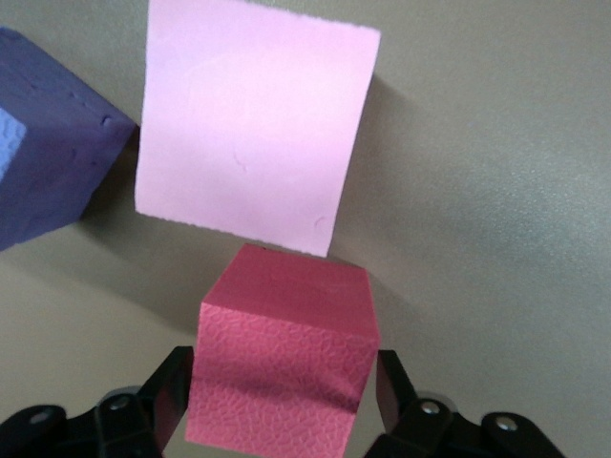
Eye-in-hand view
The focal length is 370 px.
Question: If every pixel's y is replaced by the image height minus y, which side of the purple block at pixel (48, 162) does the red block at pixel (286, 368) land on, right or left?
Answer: Right.

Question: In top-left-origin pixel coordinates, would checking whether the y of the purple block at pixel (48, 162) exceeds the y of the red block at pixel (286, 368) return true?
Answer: No.

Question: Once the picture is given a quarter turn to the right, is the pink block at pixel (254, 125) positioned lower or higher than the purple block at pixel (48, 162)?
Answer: Lower.

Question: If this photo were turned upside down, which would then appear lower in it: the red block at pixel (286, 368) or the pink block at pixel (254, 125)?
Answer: The pink block.

